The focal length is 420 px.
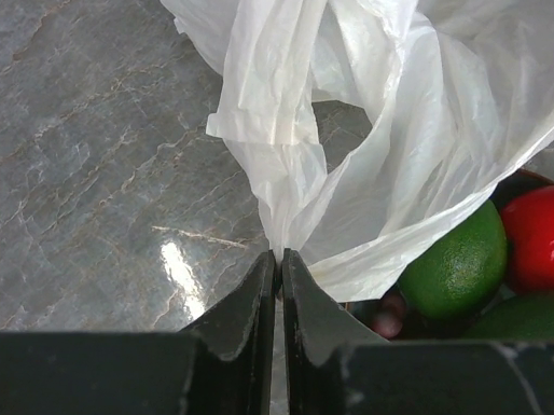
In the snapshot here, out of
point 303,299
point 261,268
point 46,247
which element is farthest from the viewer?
point 46,247

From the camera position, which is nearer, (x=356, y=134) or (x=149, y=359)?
(x=149, y=359)

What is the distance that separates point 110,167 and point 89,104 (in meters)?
0.044

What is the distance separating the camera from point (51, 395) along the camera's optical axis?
0.031 meters

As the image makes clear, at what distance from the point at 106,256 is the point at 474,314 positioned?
24.3 centimetres

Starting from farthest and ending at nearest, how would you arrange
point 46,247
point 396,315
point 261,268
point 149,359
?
point 46,247 > point 396,315 > point 261,268 > point 149,359

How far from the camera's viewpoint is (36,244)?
0.285m

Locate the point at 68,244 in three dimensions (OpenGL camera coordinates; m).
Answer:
(-0.142, -0.025, -0.287)

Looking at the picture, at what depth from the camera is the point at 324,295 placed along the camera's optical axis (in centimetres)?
10.3

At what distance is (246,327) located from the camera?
84 mm

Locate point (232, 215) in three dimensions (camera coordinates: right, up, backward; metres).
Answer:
(-0.031, -0.005, -0.298)

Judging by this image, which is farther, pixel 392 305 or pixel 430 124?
pixel 392 305

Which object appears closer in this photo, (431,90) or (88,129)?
(431,90)

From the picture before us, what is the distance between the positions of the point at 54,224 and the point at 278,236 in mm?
205

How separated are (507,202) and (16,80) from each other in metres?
0.336

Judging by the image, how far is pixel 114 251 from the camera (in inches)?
11.45

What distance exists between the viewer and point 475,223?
0.798 feet

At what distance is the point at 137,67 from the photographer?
0.286 metres

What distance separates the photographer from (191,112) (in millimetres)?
291

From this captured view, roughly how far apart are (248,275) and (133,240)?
0.193 metres

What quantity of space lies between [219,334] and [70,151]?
24.9 cm

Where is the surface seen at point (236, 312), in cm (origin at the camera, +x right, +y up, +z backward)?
(-0.9, -2.3, -9.3)

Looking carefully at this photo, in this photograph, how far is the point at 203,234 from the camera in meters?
0.297
